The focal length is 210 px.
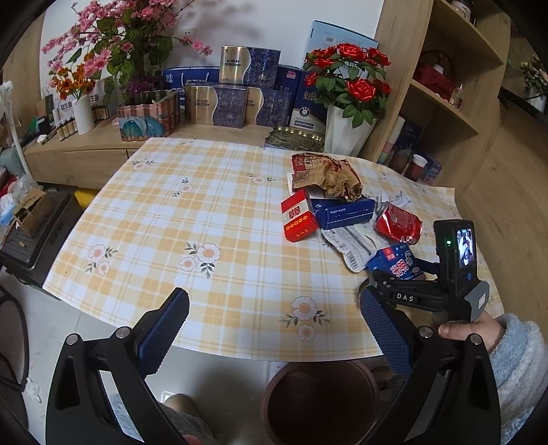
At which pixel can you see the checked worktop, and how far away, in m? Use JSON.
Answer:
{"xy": [212, 206], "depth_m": 0.400}

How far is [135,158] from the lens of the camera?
472 mm

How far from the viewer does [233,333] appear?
251 millimetres

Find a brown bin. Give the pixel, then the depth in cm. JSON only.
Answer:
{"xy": [318, 399], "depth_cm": 47.3}

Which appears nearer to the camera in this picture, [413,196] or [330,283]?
[330,283]

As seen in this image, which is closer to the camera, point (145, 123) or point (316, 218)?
point (316, 218)

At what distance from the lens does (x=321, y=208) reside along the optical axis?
1.253 feet

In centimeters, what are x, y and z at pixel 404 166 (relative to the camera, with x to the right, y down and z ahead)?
(53.9, -24.8, 71.3)

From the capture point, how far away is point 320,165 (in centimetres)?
38.8

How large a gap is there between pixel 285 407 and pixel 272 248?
48.9 centimetres

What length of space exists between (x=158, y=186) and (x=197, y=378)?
24.34 inches

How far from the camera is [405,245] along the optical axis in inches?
12.27

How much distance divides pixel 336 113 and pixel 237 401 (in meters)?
0.995

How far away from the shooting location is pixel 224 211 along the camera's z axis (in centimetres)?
39.6

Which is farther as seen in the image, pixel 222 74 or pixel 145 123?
pixel 222 74

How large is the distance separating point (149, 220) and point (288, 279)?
10.85 inches

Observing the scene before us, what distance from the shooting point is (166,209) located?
1.226 ft

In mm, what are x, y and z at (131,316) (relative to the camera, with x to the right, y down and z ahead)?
(-200, 125, 230)

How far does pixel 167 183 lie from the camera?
1.394 ft
